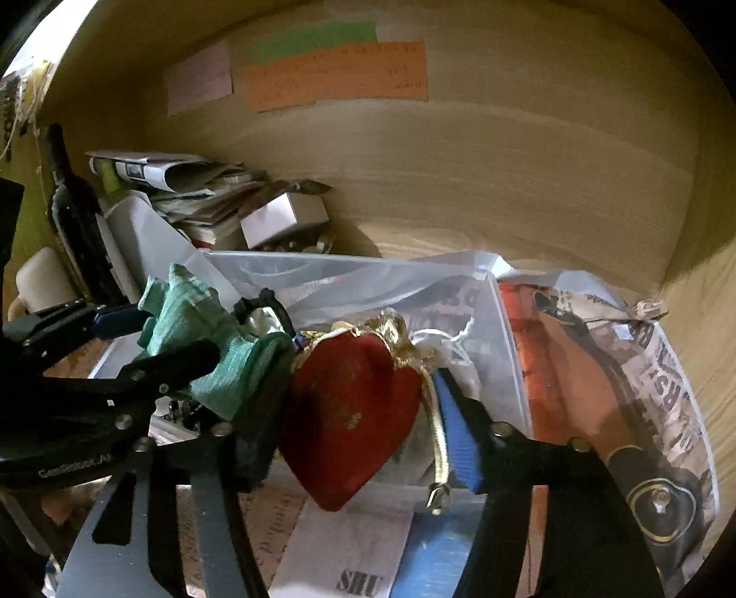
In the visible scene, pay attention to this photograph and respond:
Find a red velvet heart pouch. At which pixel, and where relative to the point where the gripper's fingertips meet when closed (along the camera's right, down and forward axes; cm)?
[350,414], offset (-0.5, 0.5, -2.7)

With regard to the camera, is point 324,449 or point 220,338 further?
point 220,338

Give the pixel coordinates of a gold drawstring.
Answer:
(437, 442)

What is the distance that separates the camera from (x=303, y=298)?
0.884 ft

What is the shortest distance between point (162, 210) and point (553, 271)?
433 millimetres

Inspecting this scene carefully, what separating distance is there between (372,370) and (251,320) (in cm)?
14.1

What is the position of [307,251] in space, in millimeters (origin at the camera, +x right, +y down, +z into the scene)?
(-55, -56, 289)

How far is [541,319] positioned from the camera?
0.876ft

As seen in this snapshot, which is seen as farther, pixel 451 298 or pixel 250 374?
pixel 451 298

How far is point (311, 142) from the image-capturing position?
0.912ft

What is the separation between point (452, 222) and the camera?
0.923 ft

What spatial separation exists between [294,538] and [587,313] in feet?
1.20

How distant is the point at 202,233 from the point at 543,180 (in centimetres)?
35.6

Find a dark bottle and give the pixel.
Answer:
(69,207)

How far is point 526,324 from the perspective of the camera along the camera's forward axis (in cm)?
25.9

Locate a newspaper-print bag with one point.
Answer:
(635, 377)

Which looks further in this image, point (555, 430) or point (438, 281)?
point (438, 281)

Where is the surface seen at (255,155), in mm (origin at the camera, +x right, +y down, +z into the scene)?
(-133, -190, 308)

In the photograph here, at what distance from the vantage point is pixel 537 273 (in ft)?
0.88

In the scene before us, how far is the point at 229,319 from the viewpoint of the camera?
6.34 inches

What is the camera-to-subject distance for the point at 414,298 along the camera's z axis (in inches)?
10.75
